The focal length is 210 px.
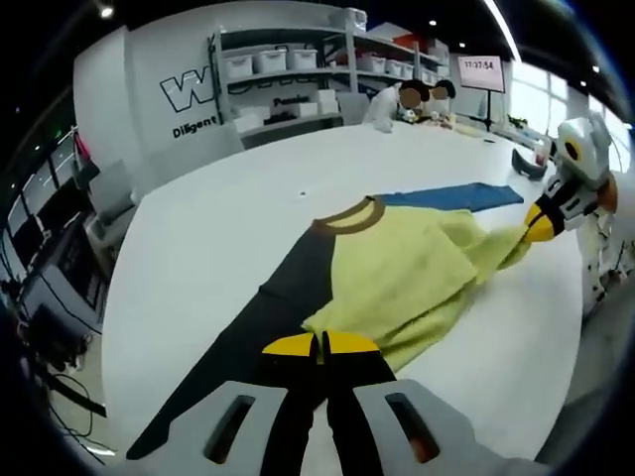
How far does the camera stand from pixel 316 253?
0.289 meters

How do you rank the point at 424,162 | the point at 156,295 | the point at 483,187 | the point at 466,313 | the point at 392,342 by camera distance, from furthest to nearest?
1. the point at 424,162
2. the point at 483,187
3. the point at 156,295
4. the point at 466,313
5. the point at 392,342

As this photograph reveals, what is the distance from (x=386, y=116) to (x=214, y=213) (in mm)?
1529

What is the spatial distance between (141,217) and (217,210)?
1.119ft

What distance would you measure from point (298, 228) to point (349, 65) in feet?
8.069

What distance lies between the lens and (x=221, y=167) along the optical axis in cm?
69.8

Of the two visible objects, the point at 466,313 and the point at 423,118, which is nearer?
the point at 466,313

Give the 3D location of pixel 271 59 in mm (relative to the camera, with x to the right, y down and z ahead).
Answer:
(-482, -1680, 1413)

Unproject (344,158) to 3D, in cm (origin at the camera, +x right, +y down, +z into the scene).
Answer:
(6.7, -23.9, 59.8)

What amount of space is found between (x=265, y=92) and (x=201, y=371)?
2.742m

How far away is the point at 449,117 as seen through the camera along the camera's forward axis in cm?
135.8

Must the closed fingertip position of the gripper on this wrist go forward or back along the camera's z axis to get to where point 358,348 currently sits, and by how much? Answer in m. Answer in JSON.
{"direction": "back", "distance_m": 0.036}

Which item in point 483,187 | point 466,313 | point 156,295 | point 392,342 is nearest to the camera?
point 392,342

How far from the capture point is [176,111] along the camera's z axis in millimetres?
1559

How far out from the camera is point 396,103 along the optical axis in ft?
4.544

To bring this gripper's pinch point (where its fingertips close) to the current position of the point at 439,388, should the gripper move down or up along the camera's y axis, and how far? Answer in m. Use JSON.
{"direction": "down", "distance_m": 0.087}

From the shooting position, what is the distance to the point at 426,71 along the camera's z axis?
250.8 centimetres

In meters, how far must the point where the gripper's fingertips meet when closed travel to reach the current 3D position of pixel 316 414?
0.101

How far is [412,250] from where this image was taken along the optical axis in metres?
0.184

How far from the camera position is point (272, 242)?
31.9cm

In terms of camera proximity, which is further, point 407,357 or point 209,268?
point 209,268

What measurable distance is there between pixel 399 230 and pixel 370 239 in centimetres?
5.1

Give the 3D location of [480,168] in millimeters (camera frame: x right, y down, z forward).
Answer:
(520, -229, 519)

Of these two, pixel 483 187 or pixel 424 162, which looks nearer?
pixel 483 187

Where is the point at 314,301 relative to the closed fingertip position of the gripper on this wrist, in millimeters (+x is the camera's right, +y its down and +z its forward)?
(-7, 21, 104)

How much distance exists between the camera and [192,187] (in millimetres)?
579

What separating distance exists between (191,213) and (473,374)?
58.3 cm
